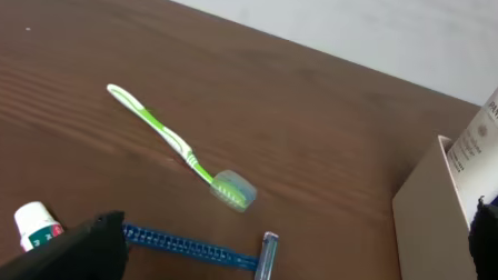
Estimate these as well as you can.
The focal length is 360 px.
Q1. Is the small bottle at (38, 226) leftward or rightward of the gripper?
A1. left

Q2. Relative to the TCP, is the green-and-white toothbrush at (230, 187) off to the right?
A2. No.

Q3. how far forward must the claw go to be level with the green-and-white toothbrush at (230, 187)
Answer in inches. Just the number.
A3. 6.5

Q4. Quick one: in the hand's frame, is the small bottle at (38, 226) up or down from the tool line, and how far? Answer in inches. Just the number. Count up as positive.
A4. -3.6

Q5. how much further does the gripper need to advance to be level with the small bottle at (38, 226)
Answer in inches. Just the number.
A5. 3.5

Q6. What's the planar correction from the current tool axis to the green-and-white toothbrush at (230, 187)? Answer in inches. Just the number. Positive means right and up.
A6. -2.0, -4.9

